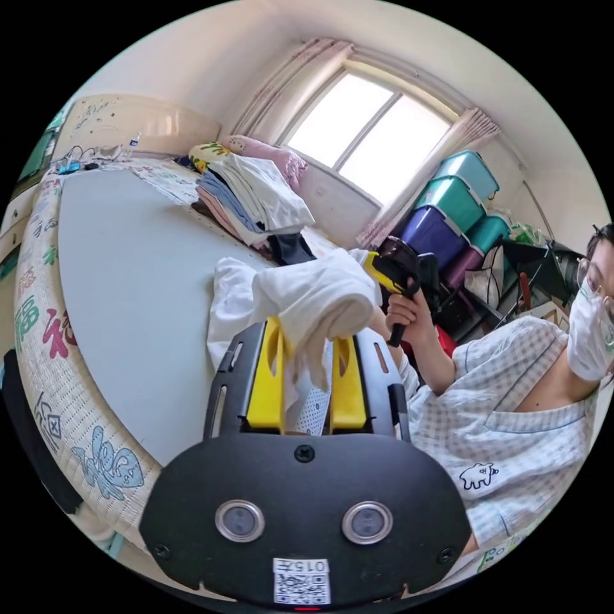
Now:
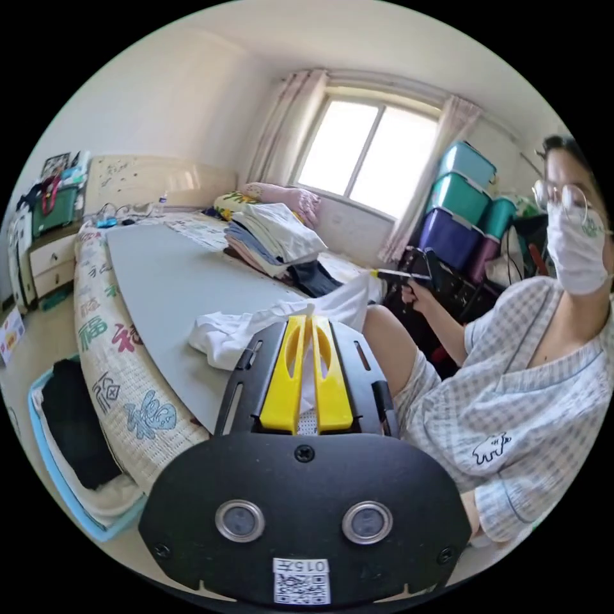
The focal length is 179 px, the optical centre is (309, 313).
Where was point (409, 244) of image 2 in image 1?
[391, 233]
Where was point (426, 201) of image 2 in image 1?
[419, 196]
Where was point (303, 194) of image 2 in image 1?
[291, 157]
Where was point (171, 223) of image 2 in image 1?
[137, 169]
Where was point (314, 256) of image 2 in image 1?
[298, 228]
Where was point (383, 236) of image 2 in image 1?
[366, 219]
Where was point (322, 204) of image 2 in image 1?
[307, 172]
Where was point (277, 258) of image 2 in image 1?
[258, 224]
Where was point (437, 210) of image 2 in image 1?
[430, 208]
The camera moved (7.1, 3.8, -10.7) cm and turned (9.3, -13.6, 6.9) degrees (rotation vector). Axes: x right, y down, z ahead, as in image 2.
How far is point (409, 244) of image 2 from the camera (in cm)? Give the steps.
Same point in image 1: (391, 233)
Lens distortion: too large to triangulate
Depth by eye: about 146.7 cm
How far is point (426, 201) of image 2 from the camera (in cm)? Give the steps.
Same point in image 1: (419, 196)
Lens distortion: too large to triangulate
Depth by eye: about 126.8 cm
